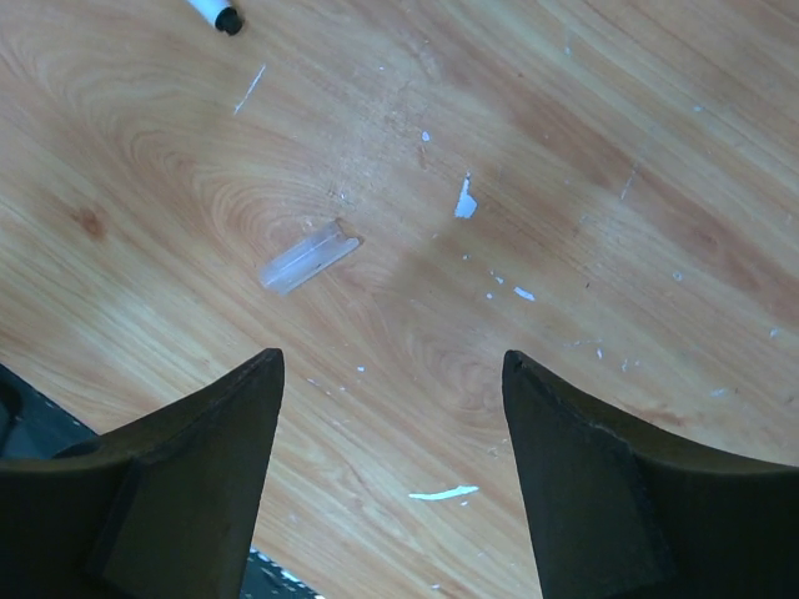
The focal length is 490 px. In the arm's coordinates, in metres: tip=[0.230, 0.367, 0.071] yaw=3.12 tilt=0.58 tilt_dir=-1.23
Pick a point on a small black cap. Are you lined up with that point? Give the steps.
Small black cap: pixel (229, 21)
Spot straight below the gripper: (410, 301)
Gap right in the picture ≈ -0.066 m
Gap up in the picture ≈ 0.105 m
Picture right, in the arm's axes = (cos(yaw), sin(yaw)) = (cos(3.12), sin(3.12)) = (-1.000, 0.022)
Picture up, in the arm's axes = (-sin(yaw), cos(yaw)) = (-0.022, -1.000)
Move = gap right * picture right + gap up * picture up = -0.066 * (-1.000, 0.022) + 0.105 * (-0.022, -1.000) = (0.064, -0.106) m
New position = tip + move = (0.230, 0.367) + (0.064, -0.106) = (0.294, 0.261) m
Length of the move = sqrt(0.064^2 + (-0.106)^2) = 0.124 m
Lined up (within 0.02 m)? 0.124 >= 0.02, so no
